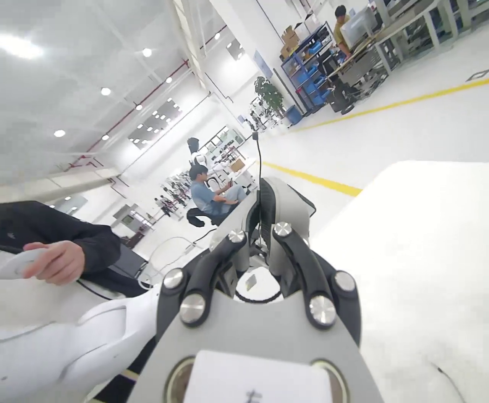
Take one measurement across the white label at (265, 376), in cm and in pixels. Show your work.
True size: about 3.8 cm
Edge pixels: (190, 376), (328, 376)
Size in the image = 328 - 190 = 138 px
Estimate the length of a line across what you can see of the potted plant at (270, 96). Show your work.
True size: about 121.4 cm
Edge pixels: (255, 81), (283, 108)
Size in the image = sqrt((283 - 255)^2 + (108 - 81)^2) = 39 px
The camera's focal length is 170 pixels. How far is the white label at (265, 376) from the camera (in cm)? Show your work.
Distance from the camera = focal length * true size / size in the image = 170 * 3.8 / 138 = 4.7 cm
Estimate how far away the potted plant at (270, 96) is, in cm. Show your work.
Distance from the camera = focal length * true size / size in the image = 170 * 121.4 / 39 = 529.2 cm
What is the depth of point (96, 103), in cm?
485.1
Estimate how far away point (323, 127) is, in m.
3.716
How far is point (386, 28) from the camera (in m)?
2.926
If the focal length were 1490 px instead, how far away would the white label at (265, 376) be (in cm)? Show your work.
Distance from the camera = focal length * true size / size in the image = 1490 * 3.8 / 138 = 41.0 cm
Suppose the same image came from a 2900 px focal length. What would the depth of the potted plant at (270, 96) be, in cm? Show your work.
Distance from the camera = focal length * true size / size in the image = 2900 * 121.4 / 39 = 9027.2 cm
